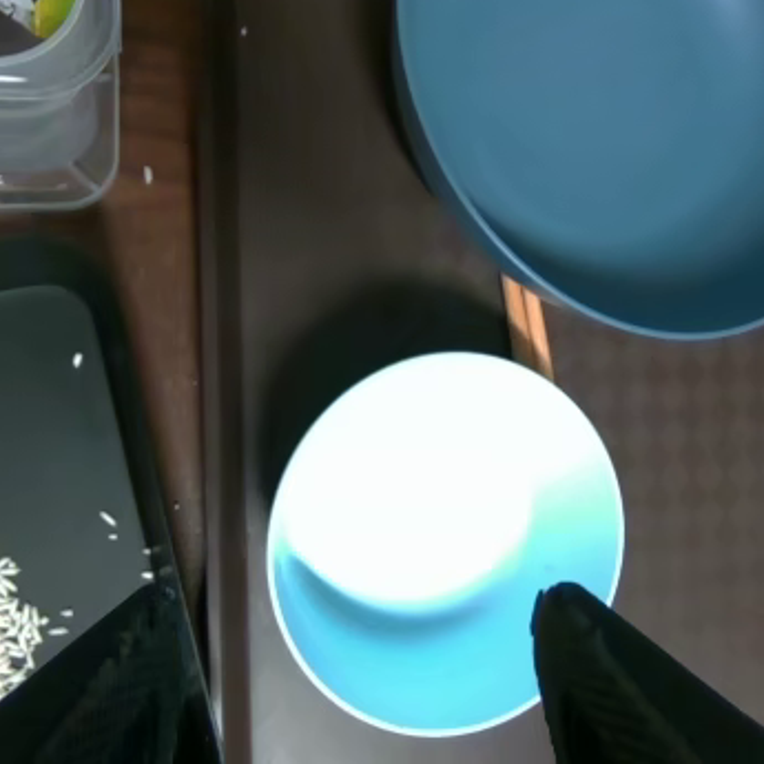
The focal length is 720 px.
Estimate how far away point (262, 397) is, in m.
0.26
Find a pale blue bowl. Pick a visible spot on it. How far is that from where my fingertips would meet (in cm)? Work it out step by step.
Where the fingertips would meet: at (348, 621), depth ≈ 9.5 cm
Pale blue bowl: at (441, 530), depth ≈ 26.8 cm
Ahead = object depth - fingertip depth = 26.8 - 9.5 = 17.3 cm
Right of the fingertips ≈ 3.3 cm
Down from the fingertips ≈ 2.7 cm
Straight-line distance = sqrt(ahead^2 + right^2 + down^2) = sqrt(17.3^2 + 3.3^2 + 2.7^2) = 17.8 cm
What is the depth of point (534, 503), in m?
0.27
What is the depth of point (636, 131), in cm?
29.5
